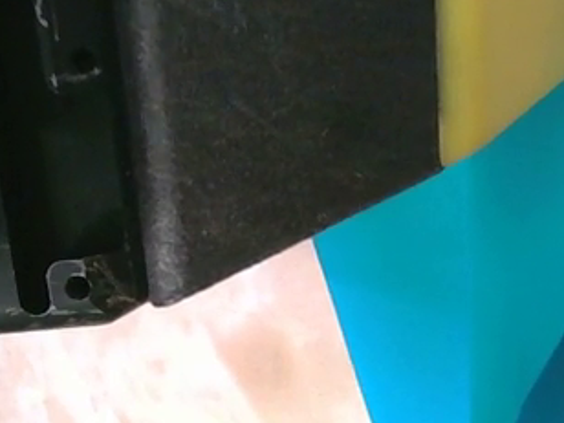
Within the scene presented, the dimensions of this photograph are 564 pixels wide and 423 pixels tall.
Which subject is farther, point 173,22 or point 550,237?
point 550,237

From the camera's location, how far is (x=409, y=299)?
5.44 inches

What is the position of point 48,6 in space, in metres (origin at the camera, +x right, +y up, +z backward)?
(-0.022, 0.019, -0.069)

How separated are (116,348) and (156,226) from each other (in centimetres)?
15.8

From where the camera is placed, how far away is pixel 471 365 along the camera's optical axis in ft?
0.420

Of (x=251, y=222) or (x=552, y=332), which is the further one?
(x=552, y=332)

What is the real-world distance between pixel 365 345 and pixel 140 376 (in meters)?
0.089

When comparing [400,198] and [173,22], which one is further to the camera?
[400,198]

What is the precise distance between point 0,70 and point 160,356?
0.465 ft

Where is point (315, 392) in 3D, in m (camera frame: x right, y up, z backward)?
(0.007, -0.040, -0.157)

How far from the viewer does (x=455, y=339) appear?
13.1cm

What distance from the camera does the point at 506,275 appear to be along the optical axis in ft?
0.405

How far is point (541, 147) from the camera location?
11.8cm

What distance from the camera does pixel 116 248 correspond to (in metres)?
0.077

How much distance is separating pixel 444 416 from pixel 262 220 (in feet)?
0.254

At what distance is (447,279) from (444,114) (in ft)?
0.205

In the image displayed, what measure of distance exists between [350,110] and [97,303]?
0.112ft

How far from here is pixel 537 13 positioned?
0.294 feet

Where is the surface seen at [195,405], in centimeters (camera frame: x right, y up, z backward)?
(-2.3, -5.2, -19.0)

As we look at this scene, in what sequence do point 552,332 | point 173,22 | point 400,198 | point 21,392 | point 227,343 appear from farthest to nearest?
1. point 21,392
2. point 227,343
3. point 400,198
4. point 552,332
5. point 173,22

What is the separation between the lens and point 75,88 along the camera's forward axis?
0.072m

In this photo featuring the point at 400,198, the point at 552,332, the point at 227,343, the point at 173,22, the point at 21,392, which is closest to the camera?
the point at 173,22

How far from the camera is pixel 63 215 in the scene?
0.076 metres
